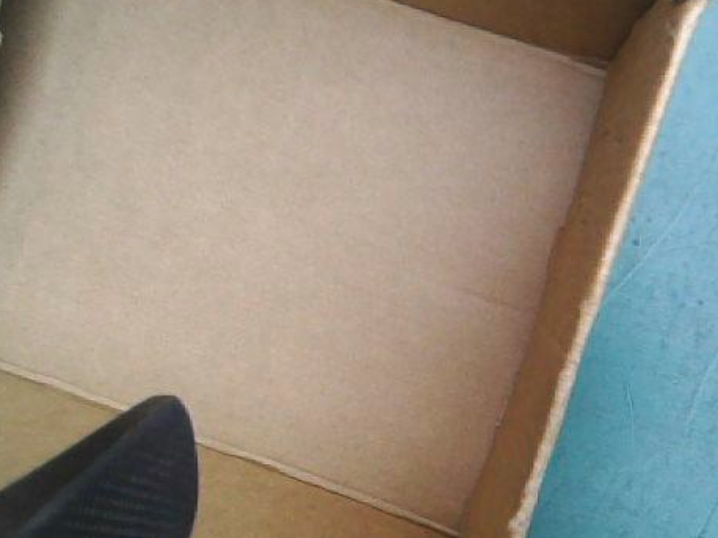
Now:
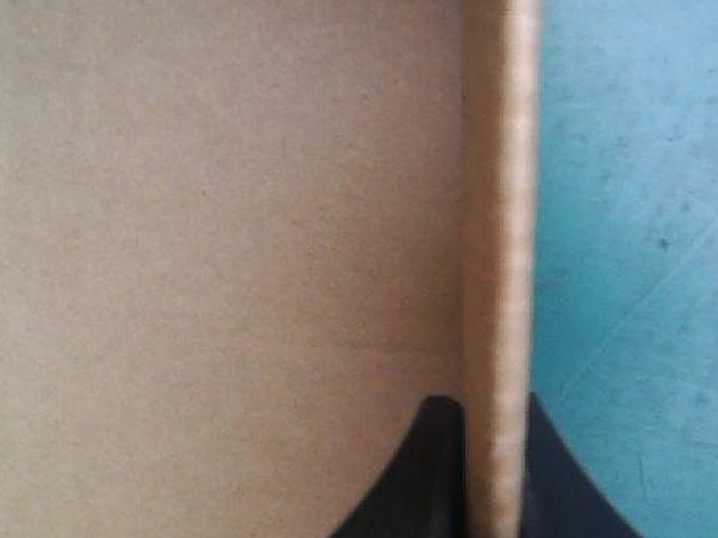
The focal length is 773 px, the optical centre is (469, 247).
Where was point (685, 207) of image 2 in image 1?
[649, 220]
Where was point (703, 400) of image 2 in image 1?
[664, 346]
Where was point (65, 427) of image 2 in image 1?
[247, 356]
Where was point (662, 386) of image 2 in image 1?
[637, 336]
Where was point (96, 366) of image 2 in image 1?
[272, 315]
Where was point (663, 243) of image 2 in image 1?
[636, 242]
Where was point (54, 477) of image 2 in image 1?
[236, 391]
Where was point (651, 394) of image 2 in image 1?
[630, 342]
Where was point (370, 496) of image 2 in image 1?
on the gripper
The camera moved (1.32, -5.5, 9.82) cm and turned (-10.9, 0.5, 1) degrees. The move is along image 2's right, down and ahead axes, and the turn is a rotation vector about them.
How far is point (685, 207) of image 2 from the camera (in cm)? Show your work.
In image 1: (649, 220)
Lens distortion: small
With the camera's turn undone = (649, 220) rotated by (10.9, -0.5, -1) degrees = (645, 67)
Disparity in y = 67 - 207 = -140 px
Pixels from centre = 67 - 247 = -180 px
Depth = (focal length * move down - pixels from centre * move ahead) / disparity = (773 * (-5.5) - (-180) * 9.82) / (-140) = (-4251.5 - (-1767.6)) / (-140) = -2483.9 / (-140) = 17.7 cm
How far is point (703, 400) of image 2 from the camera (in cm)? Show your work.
In image 1: (664, 346)
Lens distortion: small
With the camera's turn undone = (664, 346) rotated by (10.9, -0.5, -1) degrees = (656, 195)
Disparity in y = 195 - 400 = -205 px
Pixels from centre = 195 - 247 = -52 px
Depth = (focal length * move down - pixels from centre * move ahead) / disparity = (773 * (-5.5) - (-52) * 9.82) / (-205) = (-4251.5 - (-510.64)) / (-205) = -3740.86 / (-205) = 18.2 cm
